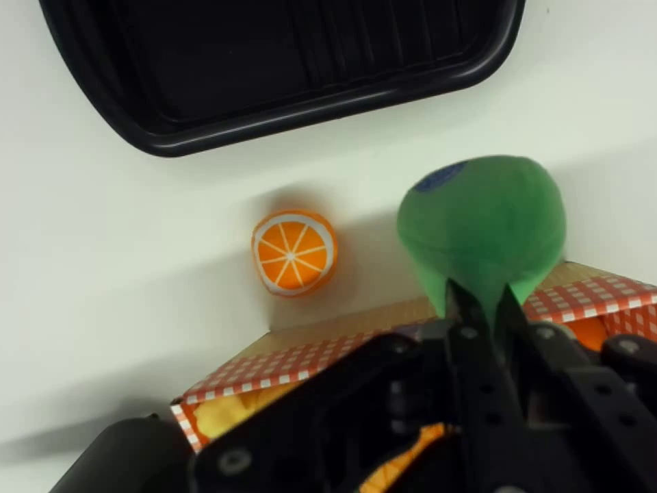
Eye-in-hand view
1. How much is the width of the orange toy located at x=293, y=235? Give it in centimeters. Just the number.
5.2
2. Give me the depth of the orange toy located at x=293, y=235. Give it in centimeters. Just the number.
30.2
